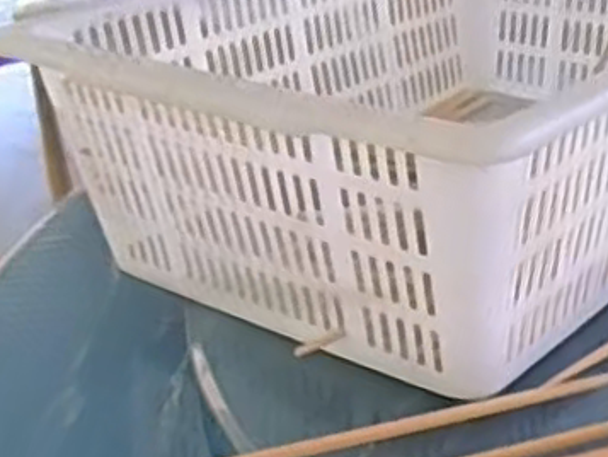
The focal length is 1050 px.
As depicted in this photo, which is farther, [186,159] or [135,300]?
[135,300]

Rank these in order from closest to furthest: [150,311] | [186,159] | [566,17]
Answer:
[186,159]
[150,311]
[566,17]

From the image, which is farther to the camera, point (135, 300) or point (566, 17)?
point (566, 17)

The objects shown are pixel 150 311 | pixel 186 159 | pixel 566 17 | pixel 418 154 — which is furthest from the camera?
pixel 566 17

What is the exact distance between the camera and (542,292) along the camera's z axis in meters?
0.537

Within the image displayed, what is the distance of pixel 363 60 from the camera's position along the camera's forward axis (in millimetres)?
852

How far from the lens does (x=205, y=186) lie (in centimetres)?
61.2

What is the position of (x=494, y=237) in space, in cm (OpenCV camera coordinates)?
(9.1, 0.4, 49.5)

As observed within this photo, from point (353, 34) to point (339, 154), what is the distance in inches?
13.63

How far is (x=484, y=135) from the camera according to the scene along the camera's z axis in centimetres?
44.1

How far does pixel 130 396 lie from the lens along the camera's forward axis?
65.3cm

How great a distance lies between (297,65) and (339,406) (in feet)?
1.020

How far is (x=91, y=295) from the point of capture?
75.4cm

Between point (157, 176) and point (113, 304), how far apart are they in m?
0.153

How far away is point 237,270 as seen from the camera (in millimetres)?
630

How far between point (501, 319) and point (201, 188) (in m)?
0.196

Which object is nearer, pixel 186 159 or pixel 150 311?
pixel 186 159

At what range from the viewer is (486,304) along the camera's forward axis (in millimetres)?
510

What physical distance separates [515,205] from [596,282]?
0.419 ft

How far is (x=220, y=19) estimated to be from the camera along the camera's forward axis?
749 mm

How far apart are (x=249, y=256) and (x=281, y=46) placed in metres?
0.234

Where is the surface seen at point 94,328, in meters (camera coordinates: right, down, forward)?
(-0.138, 0.067, 0.718)

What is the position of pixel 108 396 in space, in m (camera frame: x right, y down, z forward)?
(-0.118, 0.103, 0.655)
